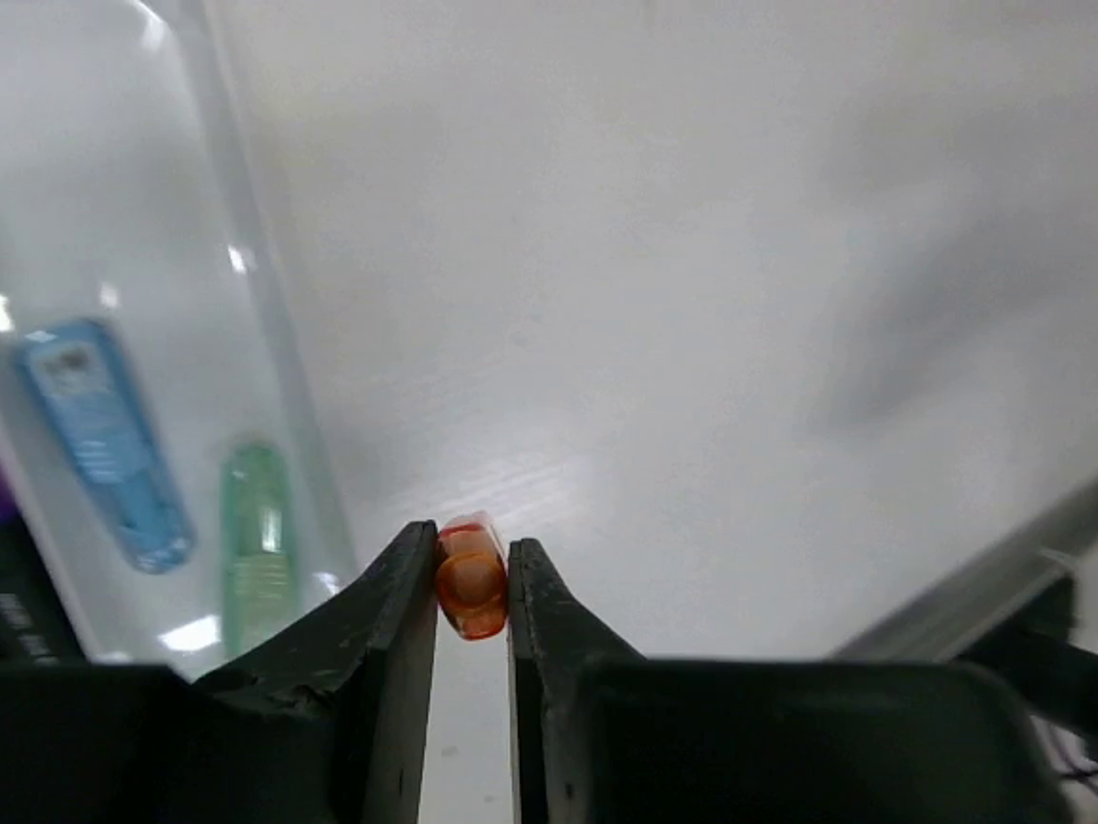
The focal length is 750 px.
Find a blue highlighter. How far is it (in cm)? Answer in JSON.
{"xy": [73, 366], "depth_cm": 22.2}
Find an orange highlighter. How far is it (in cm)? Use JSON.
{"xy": [470, 579], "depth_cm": 12.8}
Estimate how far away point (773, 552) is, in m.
0.423
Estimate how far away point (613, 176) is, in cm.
31.5
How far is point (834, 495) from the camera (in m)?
0.441
